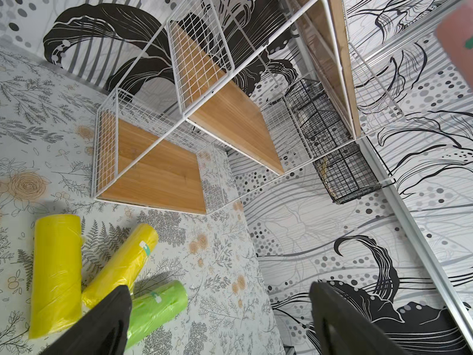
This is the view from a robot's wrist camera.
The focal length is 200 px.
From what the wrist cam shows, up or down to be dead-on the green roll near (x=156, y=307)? down
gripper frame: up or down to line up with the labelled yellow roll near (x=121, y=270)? down
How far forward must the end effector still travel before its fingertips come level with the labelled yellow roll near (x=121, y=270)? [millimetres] 147
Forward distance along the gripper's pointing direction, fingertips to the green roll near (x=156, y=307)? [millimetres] 137
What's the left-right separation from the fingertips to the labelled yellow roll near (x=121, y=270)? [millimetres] left: 146
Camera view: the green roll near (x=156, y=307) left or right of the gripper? left
